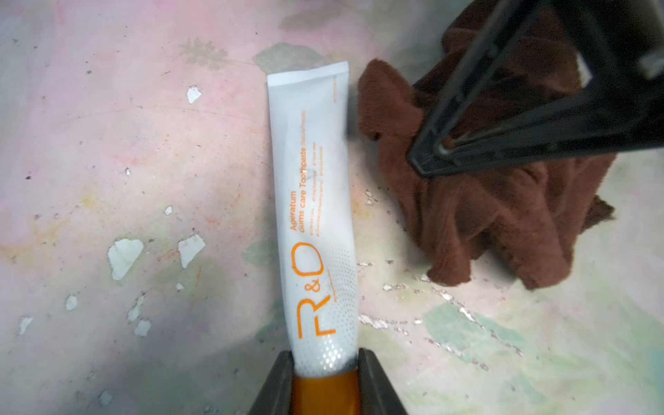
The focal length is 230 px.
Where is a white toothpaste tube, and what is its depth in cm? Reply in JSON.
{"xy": [307, 94], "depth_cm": 12.6}
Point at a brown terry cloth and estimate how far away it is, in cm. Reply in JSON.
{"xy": [526, 208], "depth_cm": 9.3}
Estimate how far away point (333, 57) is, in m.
0.150
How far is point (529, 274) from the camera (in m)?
0.101
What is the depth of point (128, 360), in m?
0.110
